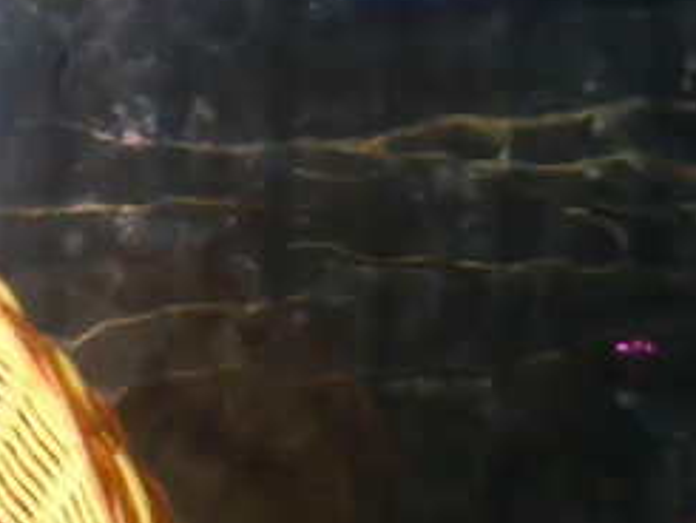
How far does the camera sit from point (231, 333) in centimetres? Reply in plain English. The depth is 43 centimeters.
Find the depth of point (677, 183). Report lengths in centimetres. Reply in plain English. Its depth is about 42 centimeters.
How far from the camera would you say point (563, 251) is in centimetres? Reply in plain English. 42 centimeters or so.
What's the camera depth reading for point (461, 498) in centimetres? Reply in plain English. Roughly 42 centimeters from the viewpoint.
